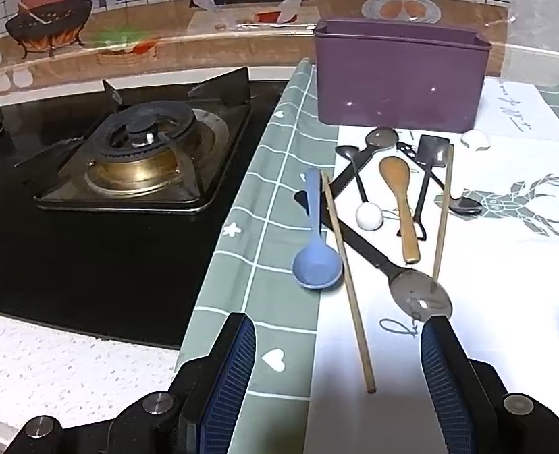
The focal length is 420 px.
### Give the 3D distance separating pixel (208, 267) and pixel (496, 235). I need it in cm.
~22.7 cm.

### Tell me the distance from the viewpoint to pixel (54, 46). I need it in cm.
~63.6 cm.

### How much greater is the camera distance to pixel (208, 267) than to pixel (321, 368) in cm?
~4.9 cm.

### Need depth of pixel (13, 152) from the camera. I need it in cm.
~48.5 cm.

